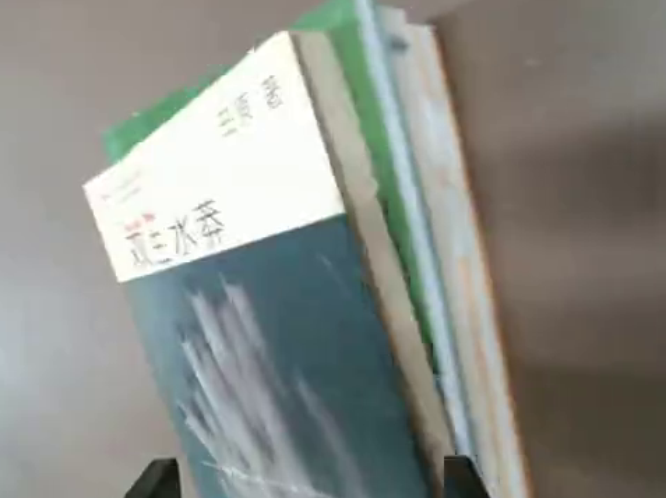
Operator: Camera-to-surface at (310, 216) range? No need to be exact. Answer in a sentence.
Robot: From the viewpoint of this photo, the surface at (310, 216) is 6 in away.
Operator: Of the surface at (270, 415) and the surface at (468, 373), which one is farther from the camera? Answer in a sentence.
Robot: Depth comparison of the surface at (468, 373) and the surface at (270, 415): the farther is the surface at (270, 415).
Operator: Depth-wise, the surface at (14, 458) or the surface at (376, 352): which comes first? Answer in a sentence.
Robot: Weighing the surface at (14, 458) against the surface at (376, 352) for camera distance, the nearer is the surface at (376, 352).
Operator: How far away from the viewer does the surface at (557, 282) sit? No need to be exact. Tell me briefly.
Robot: The depth of the surface at (557, 282) is 7 in.
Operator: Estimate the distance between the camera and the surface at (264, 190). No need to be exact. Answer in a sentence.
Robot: Looking through the camera, the surface at (264, 190) is about 7 in away.
